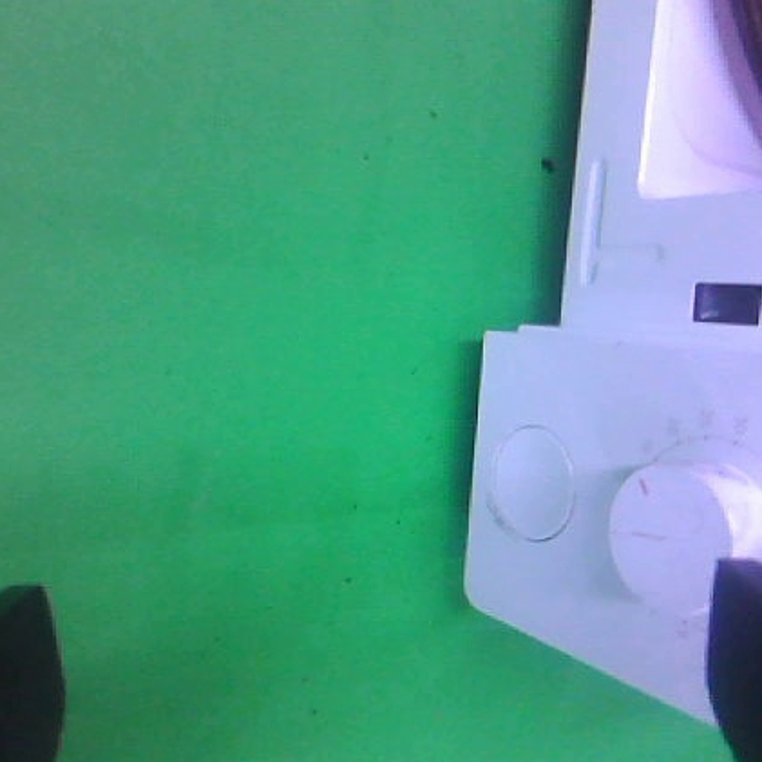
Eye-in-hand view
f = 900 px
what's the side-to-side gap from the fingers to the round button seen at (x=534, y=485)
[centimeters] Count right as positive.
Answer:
5.1
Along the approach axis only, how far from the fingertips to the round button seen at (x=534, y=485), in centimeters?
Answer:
14.0
